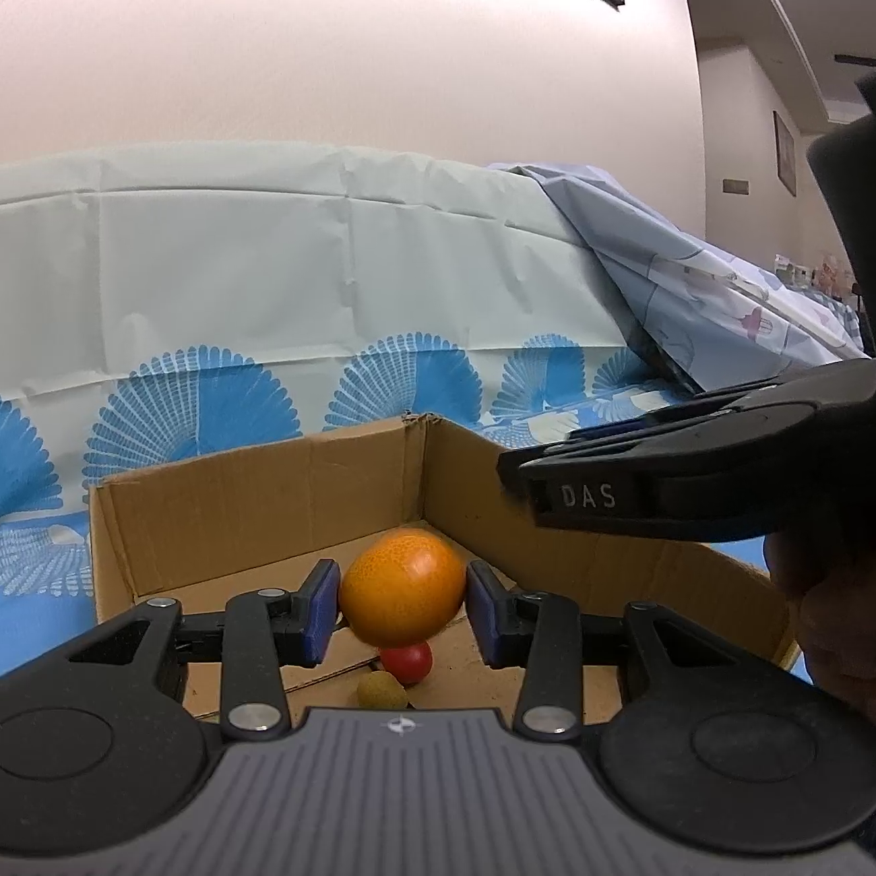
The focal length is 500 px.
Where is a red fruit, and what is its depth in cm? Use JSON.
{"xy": [410, 664], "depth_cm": 28.3}
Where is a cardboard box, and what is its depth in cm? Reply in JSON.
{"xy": [203, 530], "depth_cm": 35.8}
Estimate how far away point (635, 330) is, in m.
1.01
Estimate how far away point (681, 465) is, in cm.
9.1
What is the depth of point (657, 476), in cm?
9.8
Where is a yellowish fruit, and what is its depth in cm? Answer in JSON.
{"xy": [402, 588], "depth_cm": 12.8}
